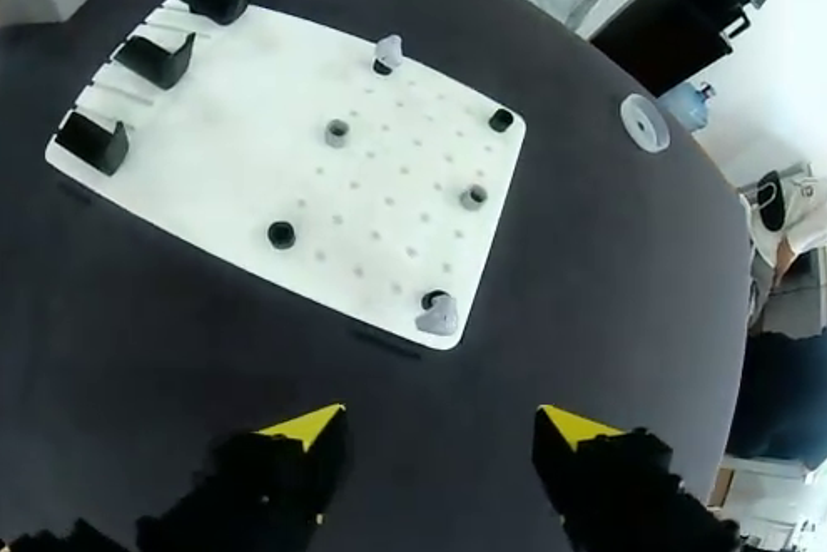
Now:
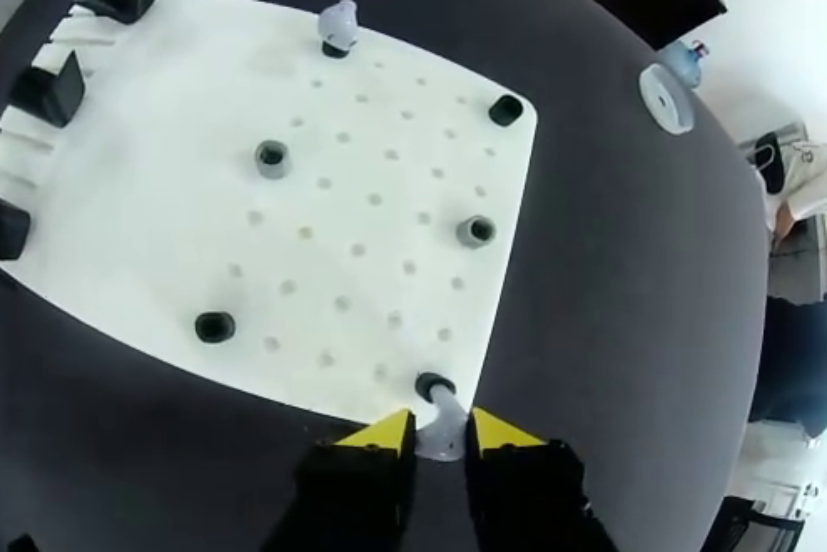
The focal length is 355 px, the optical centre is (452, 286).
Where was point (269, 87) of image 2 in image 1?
[335, 89]
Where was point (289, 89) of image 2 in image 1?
[349, 92]
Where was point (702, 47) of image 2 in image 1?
[709, 88]
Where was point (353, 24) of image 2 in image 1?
[399, 53]
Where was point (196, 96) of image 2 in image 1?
[280, 86]
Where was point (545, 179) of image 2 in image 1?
[530, 174]
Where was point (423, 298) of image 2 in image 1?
[433, 239]
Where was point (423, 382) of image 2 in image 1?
[428, 297]
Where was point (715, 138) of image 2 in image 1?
[696, 160]
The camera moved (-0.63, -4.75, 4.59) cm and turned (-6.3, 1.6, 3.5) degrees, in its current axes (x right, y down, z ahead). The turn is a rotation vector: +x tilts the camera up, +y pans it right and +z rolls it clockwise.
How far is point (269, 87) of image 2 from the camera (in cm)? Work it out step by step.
Same point in image 1: (335, 89)
Lens distortion: too large to triangulate
Estimated depth ≈ 11.1 cm
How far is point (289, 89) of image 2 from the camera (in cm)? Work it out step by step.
Same point in image 1: (349, 92)
Lens distortion: too large to triangulate
Estimated depth ≈ 11.4 cm
